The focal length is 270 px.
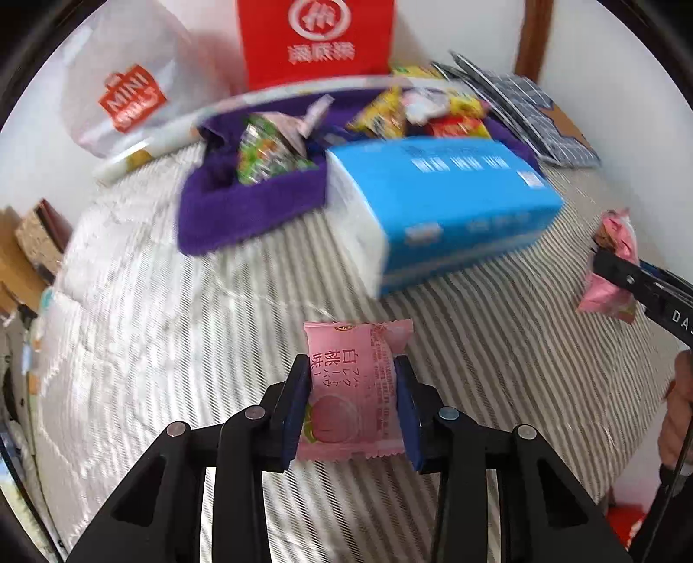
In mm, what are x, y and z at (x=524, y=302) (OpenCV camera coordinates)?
(122, 6, 159)

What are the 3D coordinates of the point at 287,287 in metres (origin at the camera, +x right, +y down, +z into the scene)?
(-0.040, -0.004, 0.164)

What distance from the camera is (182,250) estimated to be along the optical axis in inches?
6.66

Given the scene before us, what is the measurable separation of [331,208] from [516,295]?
0.480 feet

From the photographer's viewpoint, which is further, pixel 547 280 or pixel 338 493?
pixel 547 280

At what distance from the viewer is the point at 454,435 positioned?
0.212 feet

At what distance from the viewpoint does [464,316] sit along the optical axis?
0.15 metres

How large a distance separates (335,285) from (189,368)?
0.10m

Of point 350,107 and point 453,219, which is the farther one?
point 350,107

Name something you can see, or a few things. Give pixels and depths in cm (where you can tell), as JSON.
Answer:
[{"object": "purple towel", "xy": [243, 208], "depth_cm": 16.6}, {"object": "pink peach snack packet", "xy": [347, 416], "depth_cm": 9.9}, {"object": "striped bed cover", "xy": [152, 347], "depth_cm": 13.9}, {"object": "blue tissue pack", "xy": [455, 204], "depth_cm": 12.2}, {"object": "white plastic bag", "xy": [126, 95]}]

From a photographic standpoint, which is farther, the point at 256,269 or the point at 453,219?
the point at 256,269

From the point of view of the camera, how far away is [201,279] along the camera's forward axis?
0.17 metres

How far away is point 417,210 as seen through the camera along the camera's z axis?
0.12 metres

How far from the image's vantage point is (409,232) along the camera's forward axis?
0.375 feet

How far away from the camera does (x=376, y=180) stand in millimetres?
128

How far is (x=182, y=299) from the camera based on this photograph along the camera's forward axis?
0.517 ft

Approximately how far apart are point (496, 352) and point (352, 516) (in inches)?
4.78

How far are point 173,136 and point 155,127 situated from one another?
0.148 ft
